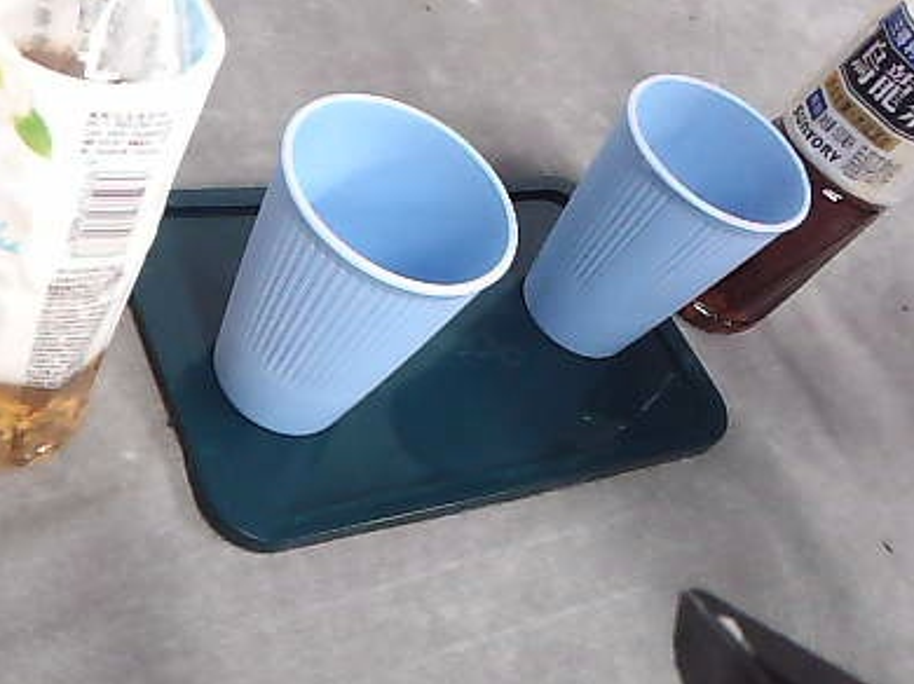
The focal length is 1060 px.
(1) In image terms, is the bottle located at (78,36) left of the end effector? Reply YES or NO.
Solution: YES
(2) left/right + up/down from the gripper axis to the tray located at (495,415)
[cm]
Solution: It's 7.7 centimeters to the right and 10.5 centimeters down in the gripper's frame.
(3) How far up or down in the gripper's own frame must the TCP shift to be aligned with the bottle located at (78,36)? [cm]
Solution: You'd move 5.8 centimeters up.
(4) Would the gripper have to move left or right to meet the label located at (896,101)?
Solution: Right!
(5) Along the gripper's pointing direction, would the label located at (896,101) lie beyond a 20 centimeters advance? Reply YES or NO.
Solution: YES
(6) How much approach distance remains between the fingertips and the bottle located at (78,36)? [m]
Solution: Looks like 0.134 meters.
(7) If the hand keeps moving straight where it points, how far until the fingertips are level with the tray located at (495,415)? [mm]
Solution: Estimated 313 millimeters.
